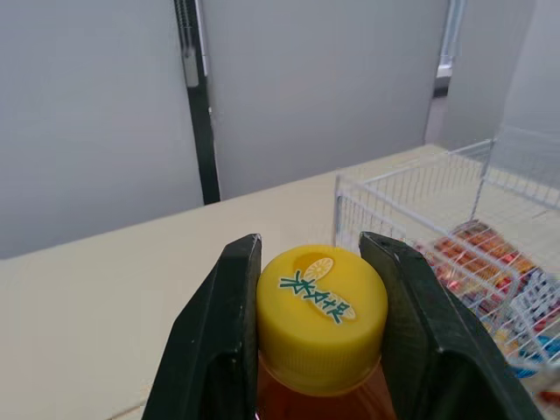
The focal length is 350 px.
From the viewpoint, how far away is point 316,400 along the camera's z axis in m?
0.076

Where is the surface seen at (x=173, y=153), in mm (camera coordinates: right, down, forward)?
(-257, -134, 810)

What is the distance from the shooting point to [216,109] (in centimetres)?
82.3

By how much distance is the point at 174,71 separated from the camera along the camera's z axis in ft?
2.394

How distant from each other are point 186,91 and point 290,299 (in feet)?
2.529

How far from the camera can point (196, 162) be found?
0.844 metres

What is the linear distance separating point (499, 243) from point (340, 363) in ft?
1.258

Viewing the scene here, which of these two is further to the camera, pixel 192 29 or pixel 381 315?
pixel 192 29

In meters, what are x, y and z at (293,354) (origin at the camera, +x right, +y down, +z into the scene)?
(0.002, 0.030, 0.071)

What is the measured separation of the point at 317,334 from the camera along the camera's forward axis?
0.069 metres

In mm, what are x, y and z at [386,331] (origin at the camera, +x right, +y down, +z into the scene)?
(23, 27, 77)

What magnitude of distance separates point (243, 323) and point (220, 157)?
84.9 cm

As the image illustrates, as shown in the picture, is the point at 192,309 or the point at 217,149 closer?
the point at 192,309

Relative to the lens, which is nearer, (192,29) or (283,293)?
(283,293)

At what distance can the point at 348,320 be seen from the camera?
2.81 inches

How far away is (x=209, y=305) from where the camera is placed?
0.212ft

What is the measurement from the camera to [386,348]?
0.077m

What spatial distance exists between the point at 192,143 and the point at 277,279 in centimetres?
78.7

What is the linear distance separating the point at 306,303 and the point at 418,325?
0.077ft

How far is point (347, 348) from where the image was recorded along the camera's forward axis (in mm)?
69

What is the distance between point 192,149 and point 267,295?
793mm
